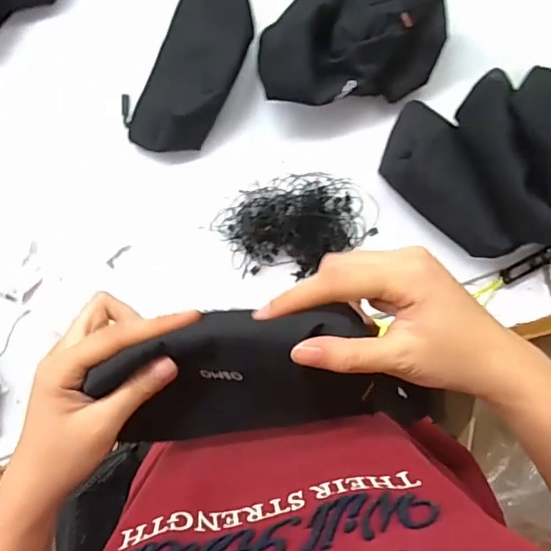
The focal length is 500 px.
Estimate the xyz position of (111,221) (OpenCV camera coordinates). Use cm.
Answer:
(-18.1, -5.6, 57.6)

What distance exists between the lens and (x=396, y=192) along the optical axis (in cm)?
57.4

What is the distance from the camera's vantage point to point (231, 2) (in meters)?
0.557

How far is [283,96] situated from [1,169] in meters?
0.333

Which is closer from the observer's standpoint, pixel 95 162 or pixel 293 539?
pixel 293 539

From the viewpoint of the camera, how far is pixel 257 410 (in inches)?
12.80

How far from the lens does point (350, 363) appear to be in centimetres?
25.1

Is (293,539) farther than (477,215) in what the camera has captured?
No

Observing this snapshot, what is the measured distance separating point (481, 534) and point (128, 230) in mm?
477

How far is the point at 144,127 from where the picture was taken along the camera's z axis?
569 millimetres

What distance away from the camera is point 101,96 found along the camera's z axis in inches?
23.57

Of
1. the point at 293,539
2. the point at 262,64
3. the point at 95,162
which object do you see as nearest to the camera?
the point at 293,539

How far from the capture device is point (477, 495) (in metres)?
0.343

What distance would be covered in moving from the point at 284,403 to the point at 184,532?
11.2 cm

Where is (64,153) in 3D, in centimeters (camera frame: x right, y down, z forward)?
(-23.7, -13.2, 59.9)

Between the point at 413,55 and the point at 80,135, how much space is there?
1.223 ft

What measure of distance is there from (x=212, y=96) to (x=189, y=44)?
0.056 m

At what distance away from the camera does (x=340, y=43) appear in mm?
532

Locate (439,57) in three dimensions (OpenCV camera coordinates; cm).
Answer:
(17.7, -22.9, 57.3)

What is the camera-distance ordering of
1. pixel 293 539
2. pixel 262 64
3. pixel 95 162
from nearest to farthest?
pixel 293 539 → pixel 262 64 → pixel 95 162

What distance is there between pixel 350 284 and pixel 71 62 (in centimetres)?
49.7

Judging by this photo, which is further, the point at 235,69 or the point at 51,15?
the point at 51,15

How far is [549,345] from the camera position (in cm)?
109.0
